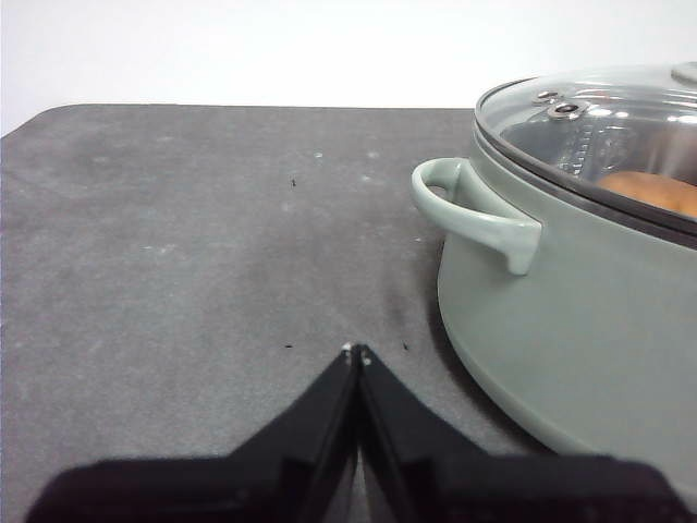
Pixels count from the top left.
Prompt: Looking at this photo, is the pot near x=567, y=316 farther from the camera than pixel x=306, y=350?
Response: no

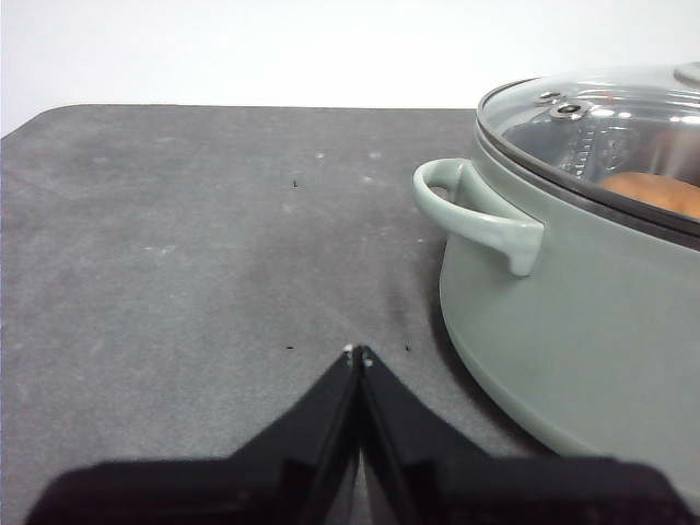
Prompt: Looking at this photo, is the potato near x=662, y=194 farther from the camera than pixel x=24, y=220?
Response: no

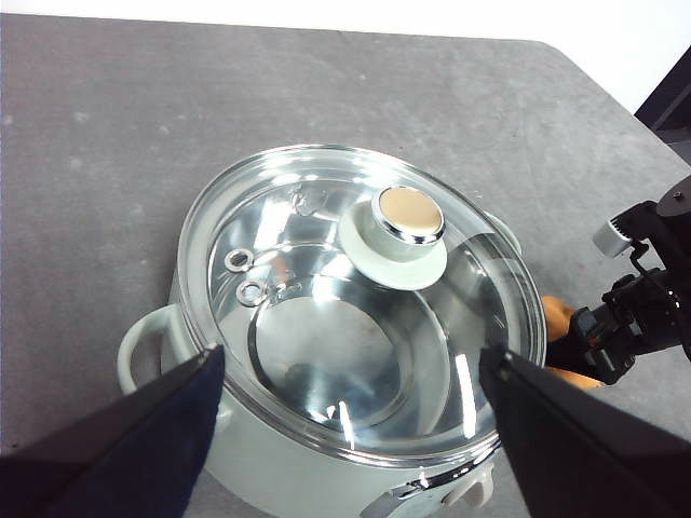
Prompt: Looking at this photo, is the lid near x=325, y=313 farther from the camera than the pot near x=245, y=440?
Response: yes

